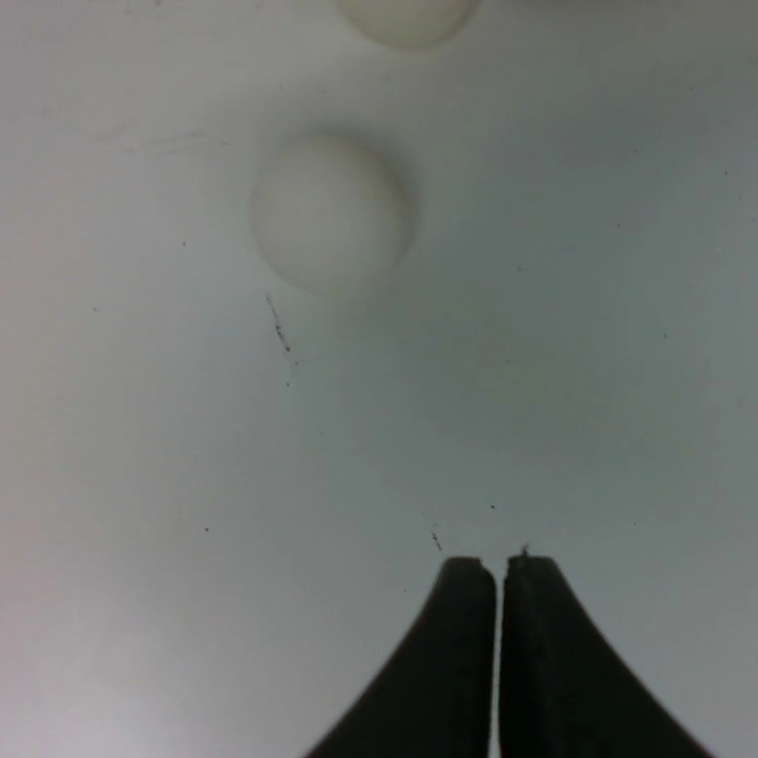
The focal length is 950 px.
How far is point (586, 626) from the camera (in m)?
0.10
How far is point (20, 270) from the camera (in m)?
0.24
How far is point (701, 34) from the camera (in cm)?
29.6
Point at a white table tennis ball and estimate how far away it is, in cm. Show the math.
Pixel: (330, 198)
Edges: (269, 165), (392, 268)
Size in the image = √((392 - 269)² + (268 - 165)²) = 160 px
Real size ≈ 4.3 cm
Depth = focal length · real size / size in the image = 950 · 4.3 / 160 = 25.5 cm
